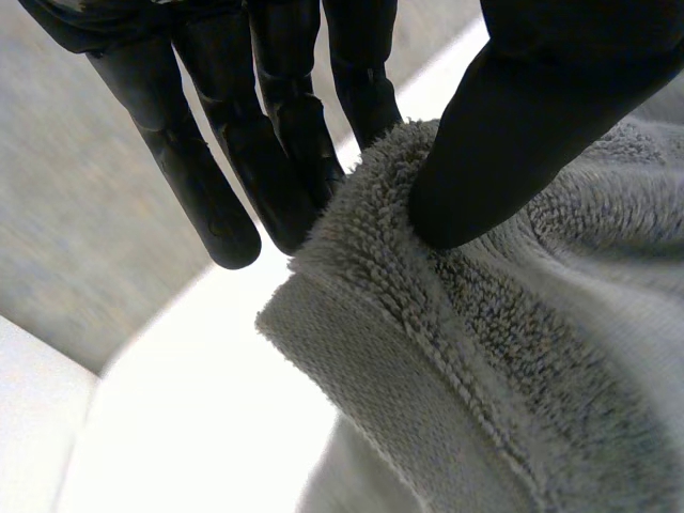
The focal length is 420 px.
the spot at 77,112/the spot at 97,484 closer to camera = the spot at 97,484
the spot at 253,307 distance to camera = 19 in
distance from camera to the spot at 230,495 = 12 in
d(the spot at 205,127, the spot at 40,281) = 14 in
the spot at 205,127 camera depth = 26 in
